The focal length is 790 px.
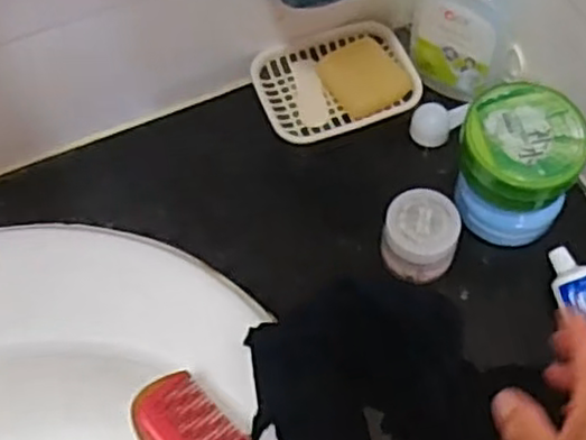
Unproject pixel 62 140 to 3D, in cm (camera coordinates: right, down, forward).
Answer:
(-19.3, -6.8, 69.1)

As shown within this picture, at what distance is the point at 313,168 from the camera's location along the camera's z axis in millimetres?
690

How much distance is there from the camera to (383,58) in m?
0.710

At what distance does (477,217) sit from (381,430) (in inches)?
7.44

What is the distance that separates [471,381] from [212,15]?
0.377 meters

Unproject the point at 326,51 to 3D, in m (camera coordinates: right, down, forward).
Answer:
(0.033, -0.154, 0.719)

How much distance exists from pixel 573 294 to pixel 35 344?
1.380 ft

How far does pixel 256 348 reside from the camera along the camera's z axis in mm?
593

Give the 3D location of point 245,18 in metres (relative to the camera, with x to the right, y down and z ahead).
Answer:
(-0.040, -0.179, 0.705)

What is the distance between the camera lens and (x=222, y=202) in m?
0.682

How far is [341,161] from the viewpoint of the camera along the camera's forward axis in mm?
684

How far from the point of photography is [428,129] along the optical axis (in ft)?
2.251

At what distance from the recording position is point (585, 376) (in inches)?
16.16

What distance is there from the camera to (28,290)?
0.635 metres

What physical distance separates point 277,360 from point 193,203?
0.166 m

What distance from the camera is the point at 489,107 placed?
0.582m
